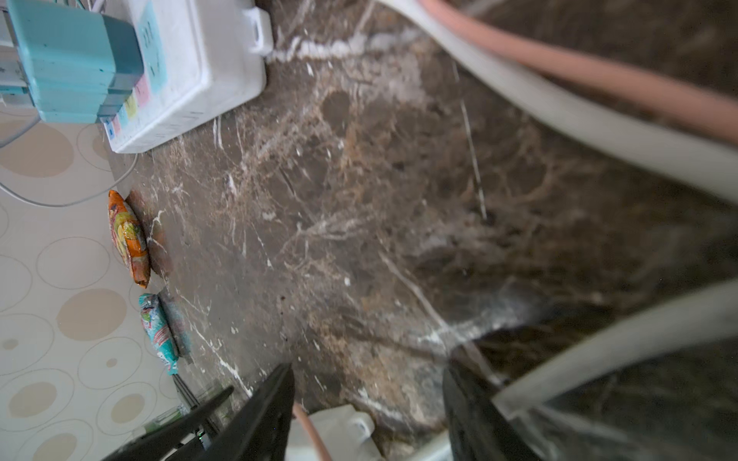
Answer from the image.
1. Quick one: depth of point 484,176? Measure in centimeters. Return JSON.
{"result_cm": 7}
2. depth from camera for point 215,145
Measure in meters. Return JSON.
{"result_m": 0.18}
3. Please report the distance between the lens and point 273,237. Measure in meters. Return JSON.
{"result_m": 0.16}
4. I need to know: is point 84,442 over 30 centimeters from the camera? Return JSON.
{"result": true}
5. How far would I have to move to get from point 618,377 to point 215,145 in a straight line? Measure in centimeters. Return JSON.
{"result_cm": 23}
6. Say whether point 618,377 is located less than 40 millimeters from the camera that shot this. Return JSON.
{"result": false}
